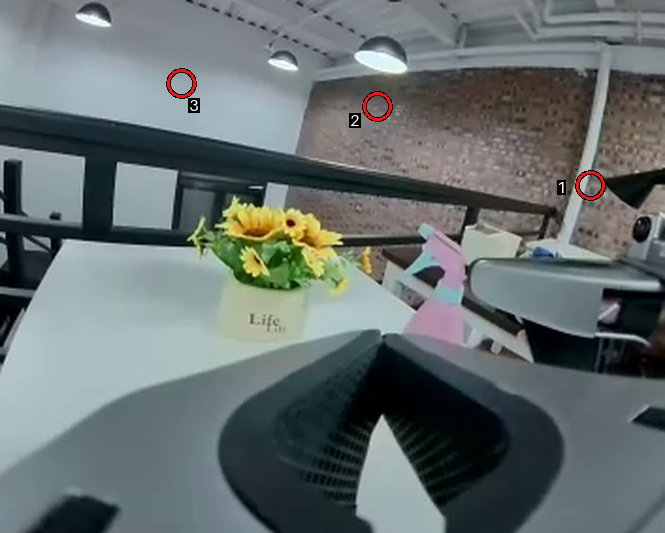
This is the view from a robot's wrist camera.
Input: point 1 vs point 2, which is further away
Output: point 2
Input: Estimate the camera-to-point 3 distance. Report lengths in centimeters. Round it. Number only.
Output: 369
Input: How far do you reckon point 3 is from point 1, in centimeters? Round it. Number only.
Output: 575
